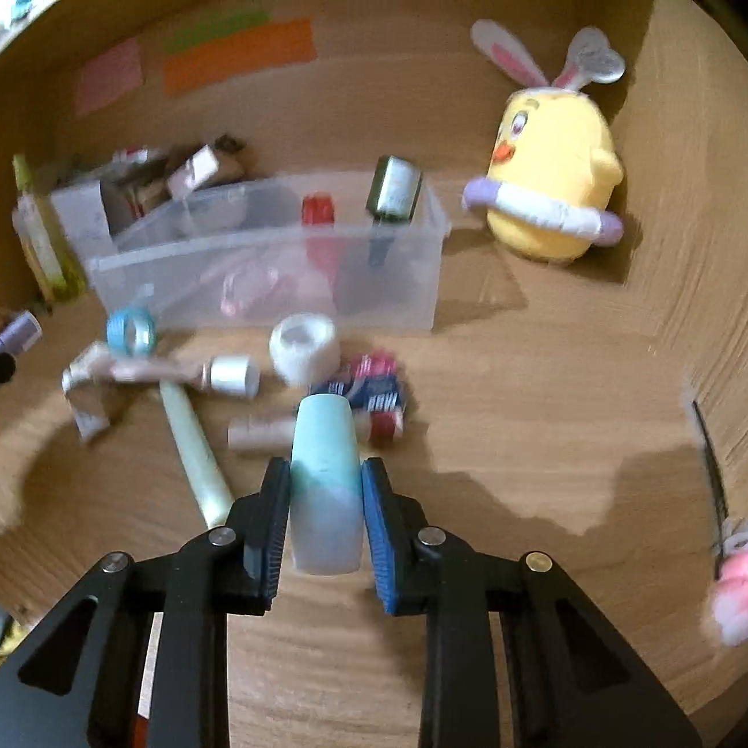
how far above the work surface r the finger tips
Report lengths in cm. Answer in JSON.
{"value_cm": 2.6}
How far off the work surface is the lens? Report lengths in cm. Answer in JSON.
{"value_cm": 14.1}
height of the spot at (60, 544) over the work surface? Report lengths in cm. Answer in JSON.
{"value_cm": 0.0}
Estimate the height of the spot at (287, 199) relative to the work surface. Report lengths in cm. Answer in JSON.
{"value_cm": 5.6}
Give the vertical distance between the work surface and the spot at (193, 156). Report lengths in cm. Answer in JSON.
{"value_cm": 11.8}
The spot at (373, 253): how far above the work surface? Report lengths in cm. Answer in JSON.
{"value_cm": 5.8}
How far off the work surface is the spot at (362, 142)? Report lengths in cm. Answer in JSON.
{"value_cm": 9.8}
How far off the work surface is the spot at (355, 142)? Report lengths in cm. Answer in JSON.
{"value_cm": 9.8}
